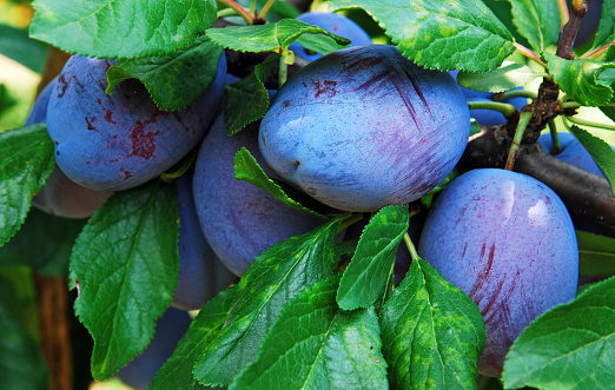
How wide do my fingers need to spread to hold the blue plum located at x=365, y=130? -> The span of the blue plum located at x=365, y=130 from edge to edge is 0.035 m.
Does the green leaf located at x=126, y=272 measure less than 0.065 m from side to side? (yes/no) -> Yes
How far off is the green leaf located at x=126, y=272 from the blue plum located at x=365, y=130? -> The Euclidean distance from the blue plum located at x=365, y=130 to the green leaf located at x=126, y=272 measures 0.078 m.
